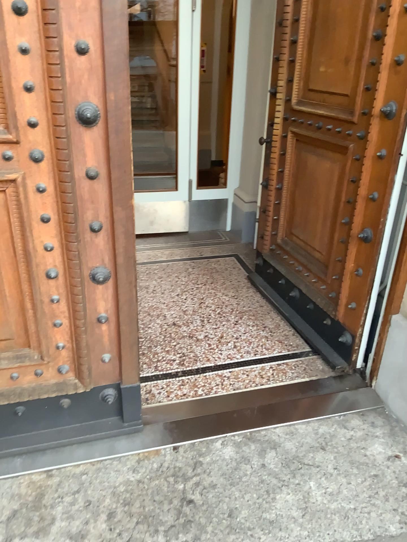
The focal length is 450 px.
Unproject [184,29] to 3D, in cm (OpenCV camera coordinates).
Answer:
(-14, -184, 353)

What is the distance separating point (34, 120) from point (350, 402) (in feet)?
6.09

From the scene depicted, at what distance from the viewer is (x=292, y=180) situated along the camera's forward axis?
110 inches

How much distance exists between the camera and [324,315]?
2.56m

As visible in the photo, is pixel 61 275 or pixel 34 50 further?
pixel 61 275

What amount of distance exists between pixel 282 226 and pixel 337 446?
56.8 inches

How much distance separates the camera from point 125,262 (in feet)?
5.51

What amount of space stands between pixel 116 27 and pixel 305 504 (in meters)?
1.77

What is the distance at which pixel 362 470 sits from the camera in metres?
1.86

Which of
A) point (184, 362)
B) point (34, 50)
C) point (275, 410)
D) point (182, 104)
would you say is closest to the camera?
point (34, 50)

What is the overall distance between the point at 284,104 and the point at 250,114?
1223 mm

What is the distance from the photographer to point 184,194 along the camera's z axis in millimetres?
4008

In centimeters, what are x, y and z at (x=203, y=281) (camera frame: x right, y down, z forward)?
(1, 12, 336)

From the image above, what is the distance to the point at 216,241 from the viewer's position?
404cm

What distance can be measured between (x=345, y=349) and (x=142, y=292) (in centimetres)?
145

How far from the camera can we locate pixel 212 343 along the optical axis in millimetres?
2660

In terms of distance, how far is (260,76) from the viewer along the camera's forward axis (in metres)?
3.83

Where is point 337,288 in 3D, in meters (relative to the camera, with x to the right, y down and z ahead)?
(0.72, 0.12, 2.41)

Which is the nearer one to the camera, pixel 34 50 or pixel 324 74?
pixel 34 50

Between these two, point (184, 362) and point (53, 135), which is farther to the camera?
point (184, 362)

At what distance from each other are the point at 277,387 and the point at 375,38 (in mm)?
1689

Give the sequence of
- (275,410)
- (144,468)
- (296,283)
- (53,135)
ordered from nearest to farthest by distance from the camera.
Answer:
(53,135), (144,468), (275,410), (296,283)

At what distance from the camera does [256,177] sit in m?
3.97
